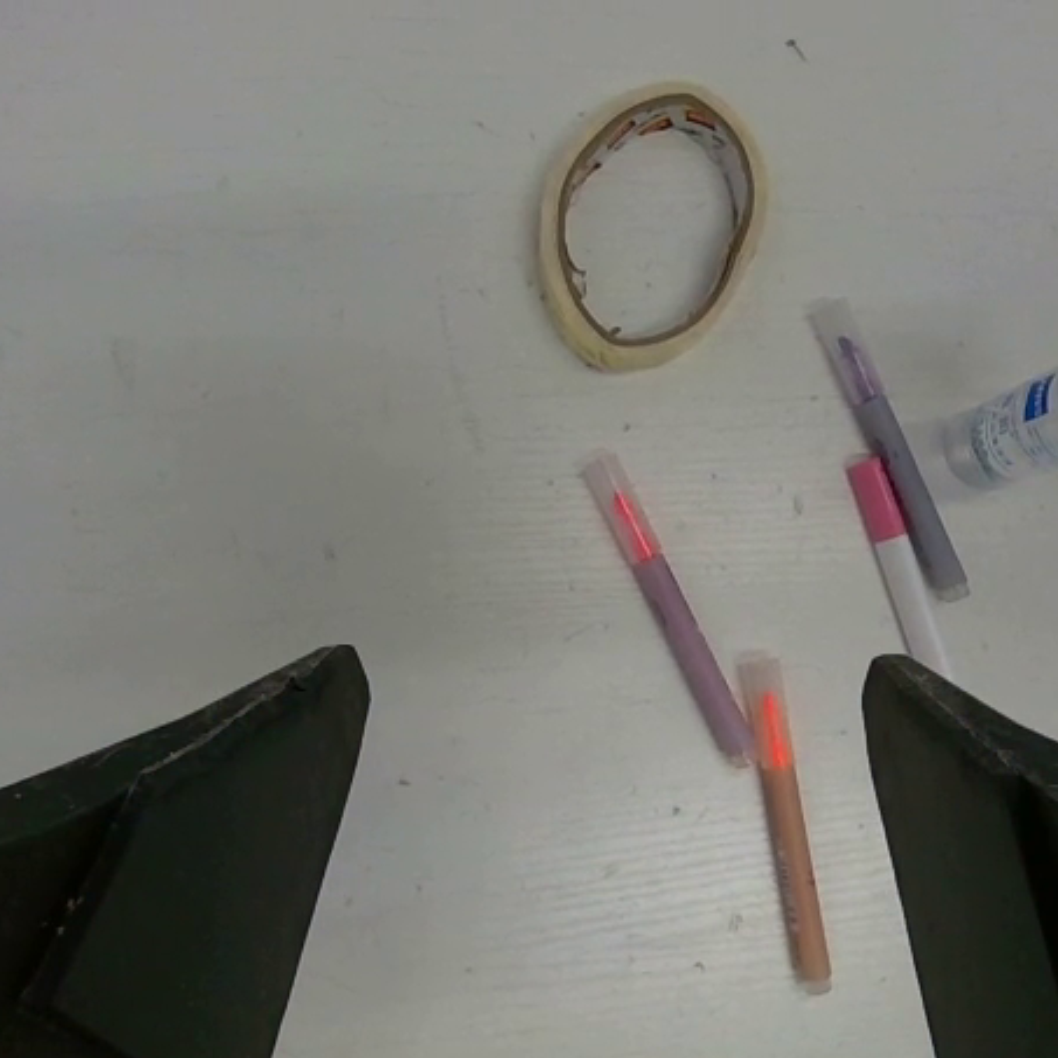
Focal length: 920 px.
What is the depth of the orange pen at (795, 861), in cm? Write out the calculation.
Physical size ~ 12.2 cm
Endpoints: (757, 655), (819, 990)
Apparent size = sqrt((819 - 757)**2 + (990 - 655)**2) = 341 px
Distance from the camera = focal length * physical size / apparent size = 920 * 12.2 / 341 = 32.9 cm
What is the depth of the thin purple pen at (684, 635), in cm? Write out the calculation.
Physical size ~ 12.0 cm
Endpoints: (595, 457), (747, 762)
Apparent size = sqrt((747 - 595)**2 + (762 - 457)**2) = 341 px
Distance from the camera = focal length * physical size / apparent size = 920 * 12.0 / 341 = 32.4 cm
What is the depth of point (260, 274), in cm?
31.7
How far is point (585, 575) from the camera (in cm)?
32.6
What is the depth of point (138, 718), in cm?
30.1
